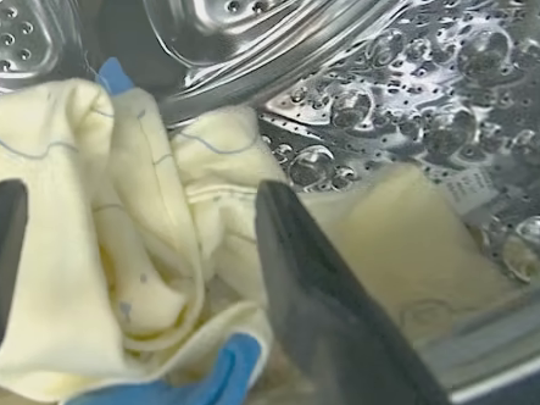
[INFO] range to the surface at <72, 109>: 19.6 cm
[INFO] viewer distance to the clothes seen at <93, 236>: 18.6 cm
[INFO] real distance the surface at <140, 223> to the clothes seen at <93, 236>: 2.9 cm
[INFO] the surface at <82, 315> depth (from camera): 17.9 cm
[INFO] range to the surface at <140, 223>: 21.3 cm
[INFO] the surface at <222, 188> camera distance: 23.5 cm
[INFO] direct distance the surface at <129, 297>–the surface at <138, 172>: 5.0 cm
